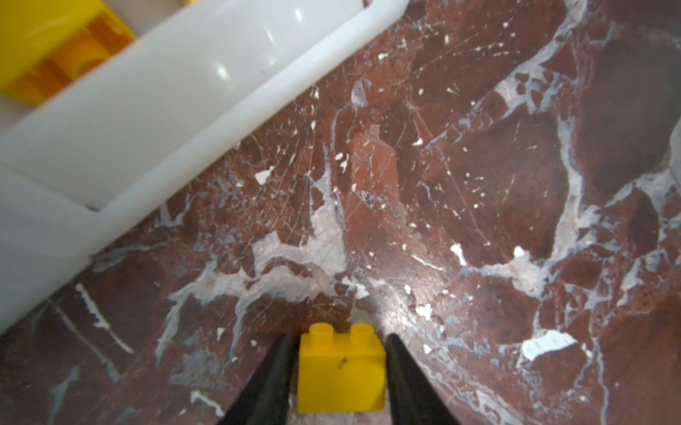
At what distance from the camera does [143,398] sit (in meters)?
0.092

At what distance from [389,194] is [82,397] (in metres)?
0.140

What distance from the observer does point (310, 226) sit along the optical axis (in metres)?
0.100

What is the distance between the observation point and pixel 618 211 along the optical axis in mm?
115

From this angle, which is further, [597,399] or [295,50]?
[597,399]

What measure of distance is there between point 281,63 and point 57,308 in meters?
0.118

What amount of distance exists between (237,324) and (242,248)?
0.094 feet

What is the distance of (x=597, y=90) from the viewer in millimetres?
115

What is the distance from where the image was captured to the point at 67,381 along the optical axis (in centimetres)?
9.0

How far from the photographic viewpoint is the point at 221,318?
96mm

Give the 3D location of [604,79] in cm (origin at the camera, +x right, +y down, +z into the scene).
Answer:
(12.8, -6.0, 11.5)

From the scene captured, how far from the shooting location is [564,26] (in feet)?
0.372

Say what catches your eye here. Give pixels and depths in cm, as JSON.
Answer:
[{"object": "yellow brick", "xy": [341, 371], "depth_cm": 8.5}]

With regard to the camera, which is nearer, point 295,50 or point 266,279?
point 295,50

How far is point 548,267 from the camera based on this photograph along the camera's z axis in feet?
0.365

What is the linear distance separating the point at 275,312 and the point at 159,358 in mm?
47

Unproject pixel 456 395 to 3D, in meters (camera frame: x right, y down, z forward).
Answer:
(0.052, 0.077, 0.106)

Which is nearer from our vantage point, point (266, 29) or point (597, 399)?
point (266, 29)
